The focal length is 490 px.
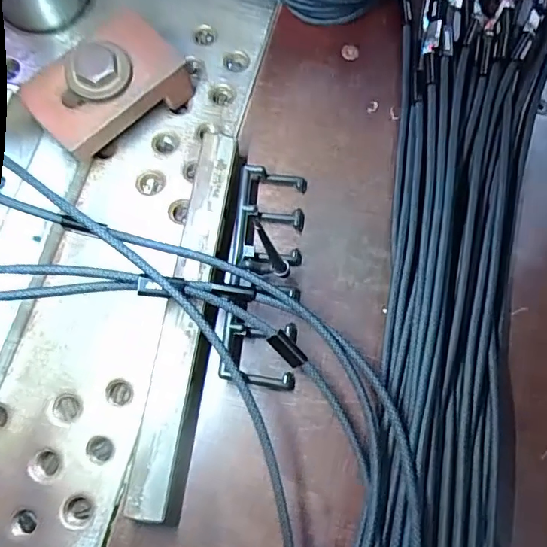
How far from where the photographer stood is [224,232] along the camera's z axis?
245mm

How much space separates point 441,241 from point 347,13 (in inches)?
5.58

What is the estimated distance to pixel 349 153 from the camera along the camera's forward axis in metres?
0.26

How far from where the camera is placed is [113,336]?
236 millimetres

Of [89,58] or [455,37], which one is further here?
[455,37]

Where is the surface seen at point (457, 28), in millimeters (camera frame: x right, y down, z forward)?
(104, -138, 274)

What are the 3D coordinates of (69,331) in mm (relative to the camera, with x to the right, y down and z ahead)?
(-99, 28, 236)

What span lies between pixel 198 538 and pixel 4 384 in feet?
0.38

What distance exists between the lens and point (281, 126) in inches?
10.56

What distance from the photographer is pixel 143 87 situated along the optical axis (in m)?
0.24

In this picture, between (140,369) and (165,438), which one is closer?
(165,438)

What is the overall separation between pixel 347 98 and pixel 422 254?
100 millimetres

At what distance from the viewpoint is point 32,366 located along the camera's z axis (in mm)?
232

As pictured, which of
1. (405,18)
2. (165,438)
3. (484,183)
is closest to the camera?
(165,438)

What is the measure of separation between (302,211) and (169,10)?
0.15 meters

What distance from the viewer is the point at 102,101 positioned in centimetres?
23.6

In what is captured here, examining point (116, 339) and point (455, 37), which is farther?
point (455, 37)

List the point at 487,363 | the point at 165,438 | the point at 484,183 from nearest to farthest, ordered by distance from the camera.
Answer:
the point at 165,438 < the point at 487,363 < the point at 484,183

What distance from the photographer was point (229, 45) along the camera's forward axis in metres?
0.28

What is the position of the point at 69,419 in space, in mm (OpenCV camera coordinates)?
(-95, 68, 226)

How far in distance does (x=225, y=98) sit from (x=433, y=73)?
4.53 inches

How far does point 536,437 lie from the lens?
231 millimetres

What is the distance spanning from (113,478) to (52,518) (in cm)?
3.1
